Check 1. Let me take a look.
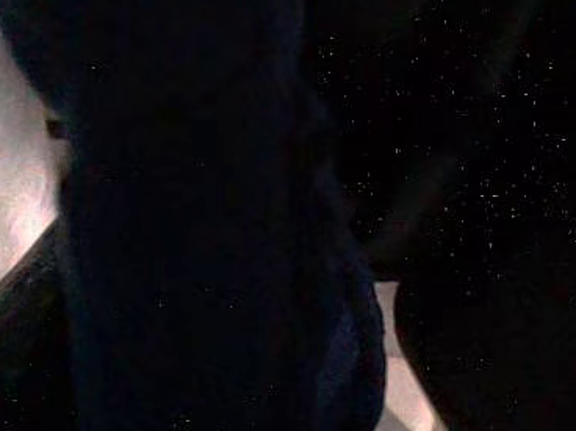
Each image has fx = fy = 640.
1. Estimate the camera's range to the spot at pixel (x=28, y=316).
6.7cm
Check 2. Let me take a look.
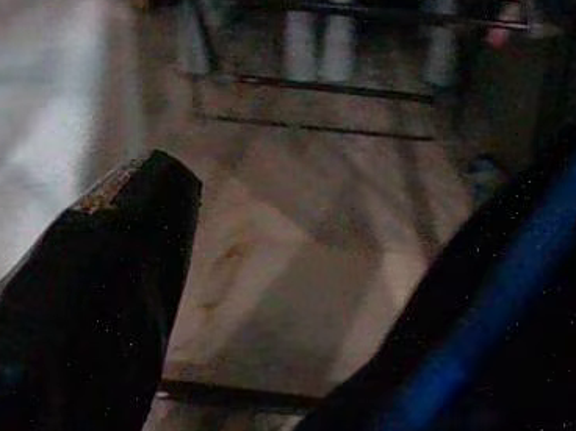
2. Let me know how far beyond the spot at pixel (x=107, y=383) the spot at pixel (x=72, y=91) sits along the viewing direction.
18.0cm
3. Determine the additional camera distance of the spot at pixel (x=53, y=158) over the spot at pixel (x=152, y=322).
15.9cm
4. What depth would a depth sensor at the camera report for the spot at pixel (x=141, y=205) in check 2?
8.1cm
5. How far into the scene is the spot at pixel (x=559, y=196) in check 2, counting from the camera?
8.5cm
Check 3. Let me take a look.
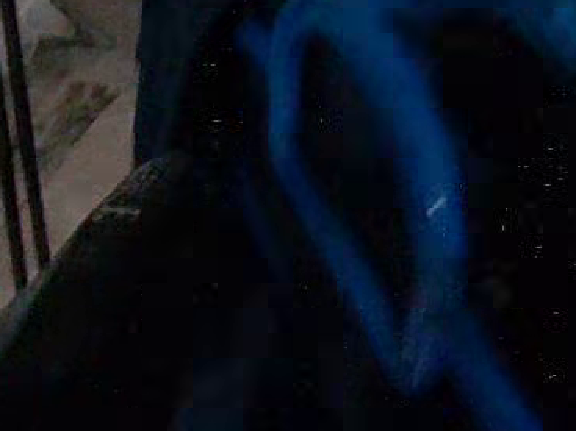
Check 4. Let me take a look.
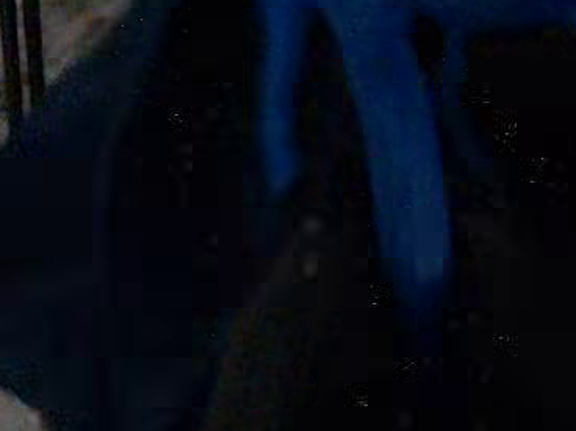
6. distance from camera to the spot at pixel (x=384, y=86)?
7.6cm
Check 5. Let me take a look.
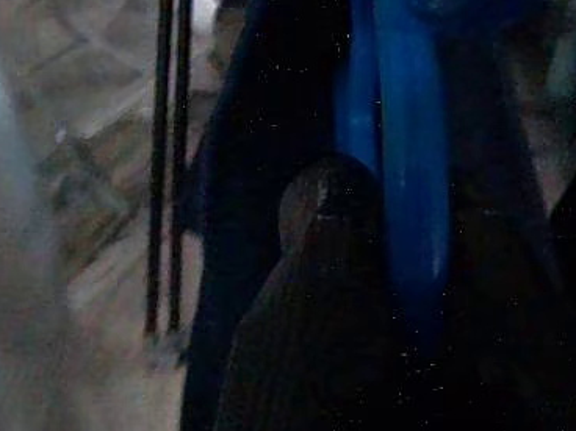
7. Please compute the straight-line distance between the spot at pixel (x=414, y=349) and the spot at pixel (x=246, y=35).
7.9cm
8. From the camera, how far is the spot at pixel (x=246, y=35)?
12.4cm
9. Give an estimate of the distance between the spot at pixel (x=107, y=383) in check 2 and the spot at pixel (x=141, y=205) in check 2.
2.2cm
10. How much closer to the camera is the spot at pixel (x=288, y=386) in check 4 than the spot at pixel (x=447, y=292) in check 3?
2.4cm
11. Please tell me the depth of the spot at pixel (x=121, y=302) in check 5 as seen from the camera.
104.6cm
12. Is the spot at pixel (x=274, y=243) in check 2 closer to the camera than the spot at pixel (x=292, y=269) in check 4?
no
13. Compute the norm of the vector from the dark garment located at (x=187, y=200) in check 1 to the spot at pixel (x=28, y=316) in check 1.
2.2cm
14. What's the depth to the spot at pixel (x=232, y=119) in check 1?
6.1cm
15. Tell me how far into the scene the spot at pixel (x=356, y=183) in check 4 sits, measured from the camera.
7.3cm
